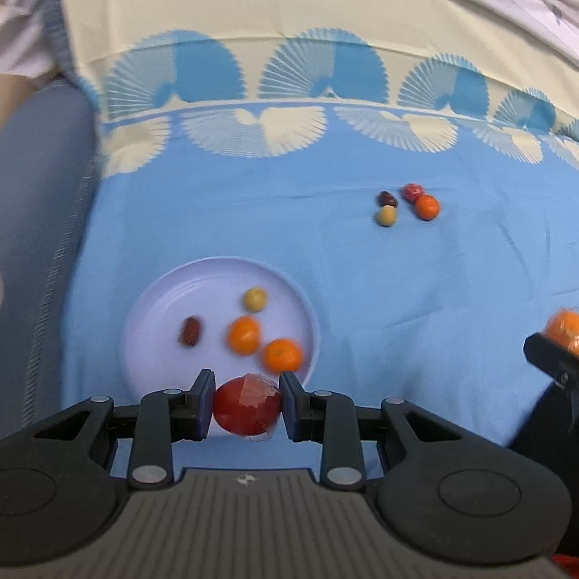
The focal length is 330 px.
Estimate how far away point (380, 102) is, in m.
0.584
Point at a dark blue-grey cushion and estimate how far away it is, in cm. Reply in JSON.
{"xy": [14, 214], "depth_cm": 31.3}
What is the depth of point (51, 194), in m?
0.378
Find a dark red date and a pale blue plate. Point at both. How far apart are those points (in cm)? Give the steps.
Dark red date: at (191, 331), depth ≈ 34.1 cm
Pale blue plate: at (152, 321), depth ≈ 35.9 cm
Offset across the image ≈ 4.8 cm
Depth offset = 35.9 − 34.1 = 1.8 cm
Straight-line distance = √(offset across the image² + depth offset²) = √(4.8² + 1.8²) = 5.1 cm
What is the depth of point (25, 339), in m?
0.292
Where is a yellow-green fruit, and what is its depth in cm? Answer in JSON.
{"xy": [254, 299], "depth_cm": 35.6}
